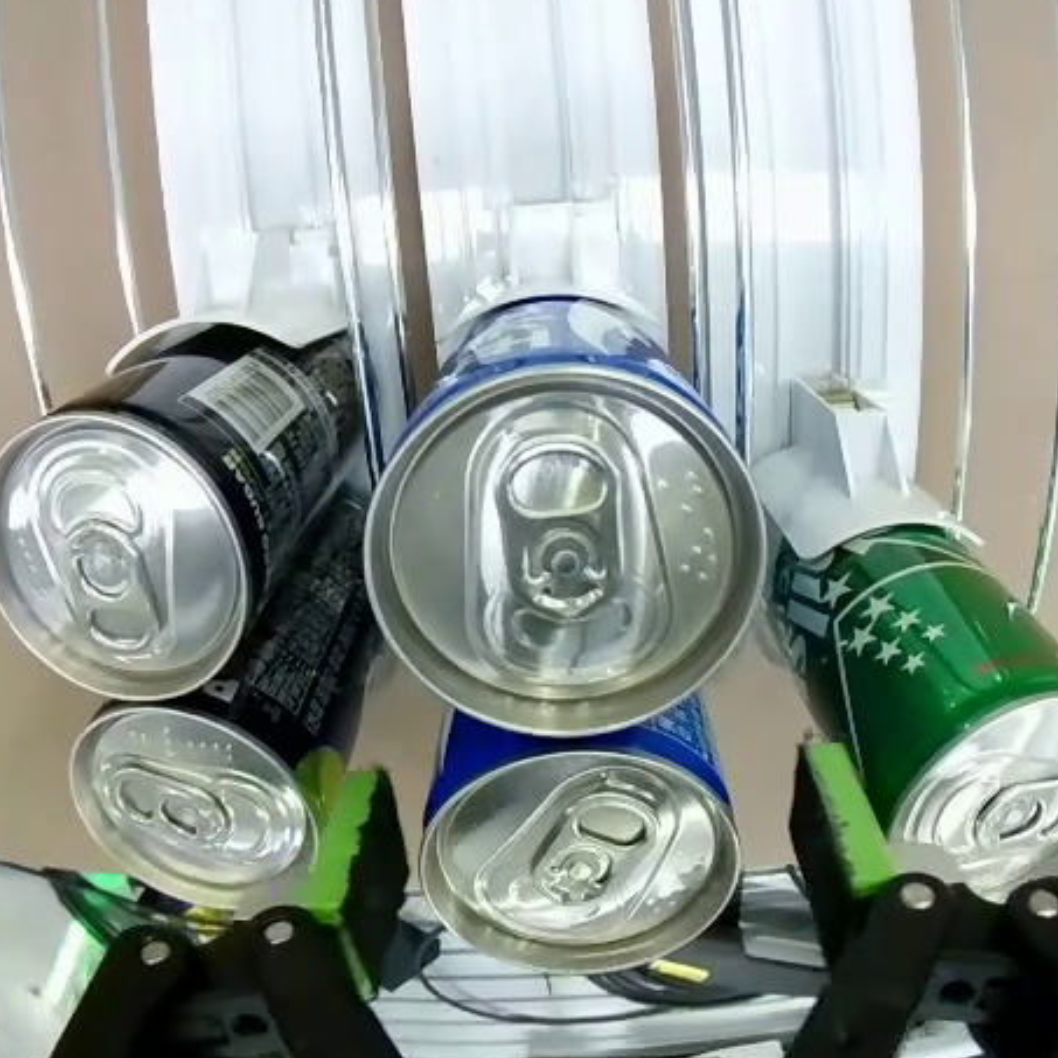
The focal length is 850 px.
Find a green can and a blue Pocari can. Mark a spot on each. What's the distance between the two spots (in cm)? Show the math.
Green can: pixel (986, 743), depth ~ 11.8 cm
Blue Pocari can: pixel (575, 855), depth ~ 12.7 cm
Difference across the image ~ 6.7 cm
Depth difference = 12.7 - 11.8 = 0.9 cm
Distance = sqrt(difference across the image**2 + depth difference**2) = sqrt(6.7**2 + 0.9**2) = 6.8 cm
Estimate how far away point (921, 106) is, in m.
0.20
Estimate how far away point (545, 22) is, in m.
0.19
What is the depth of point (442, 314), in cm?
22.5
